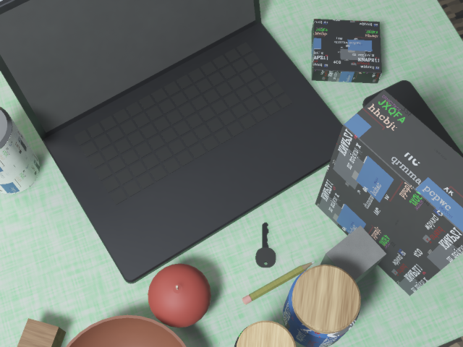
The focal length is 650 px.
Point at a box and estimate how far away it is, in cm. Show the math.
Pixel: (346, 51)
Endpoints: (311, 49), (380, 52)
Size in pixels = √((380 - 311)² + (52 - 49)²) = 69 px
Actual size ≈ 9.1 cm
Depth = focal length × actual size / size in pixels = 650 × 9.1 / 69 = 85.7 cm
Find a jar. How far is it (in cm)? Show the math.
Pixel: (321, 306)
Endpoints: (295, 280), (346, 331)
Size in pixels = √((346 - 295)² + (331 - 280)²) = 72 px
Actual size ≈ 7.4 cm
Depth = focal length × actual size / size in pixels = 650 × 7.4 / 72 = 66.8 cm
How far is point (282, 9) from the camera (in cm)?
92.5
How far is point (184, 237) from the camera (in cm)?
78.2
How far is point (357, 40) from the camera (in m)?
0.872
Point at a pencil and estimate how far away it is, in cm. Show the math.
Pixel: (275, 283)
Endpoints: (243, 302), (314, 261)
Size in pixels = √((314 - 243)² + (302 - 261)²) = 82 px
Actual size ≈ 9.8 cm
Depth = focal length × actual size / size in pixels = 650 × 9.8 / 82 = 77.7 cm
